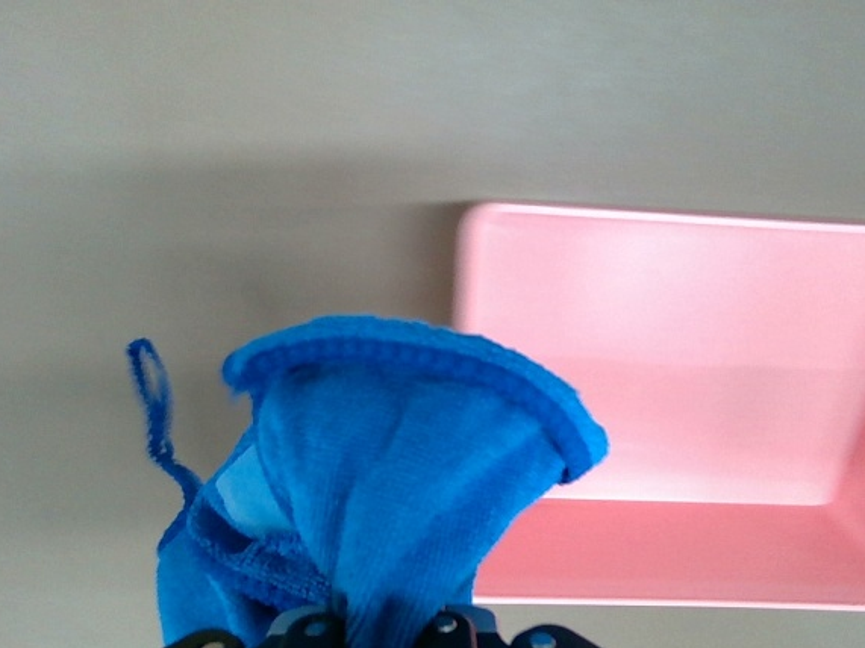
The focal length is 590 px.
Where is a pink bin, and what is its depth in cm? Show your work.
Pixel: (736, 352)
Opposite edges: (681, 602), (689, 215)
Span in the image = sqrt((689 - 681)^2 + (602 - 215)^2) = 387 px
Physical span: about 24.8 cm
Depth = focal length * physical span / span in the image = 590 * 24.8 / 387 = 37.8 cm
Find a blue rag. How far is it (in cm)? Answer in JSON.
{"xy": [400, 439], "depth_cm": 15.0}
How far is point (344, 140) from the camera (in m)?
0.351
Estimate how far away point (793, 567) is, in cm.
40.3
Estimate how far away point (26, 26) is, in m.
0.324
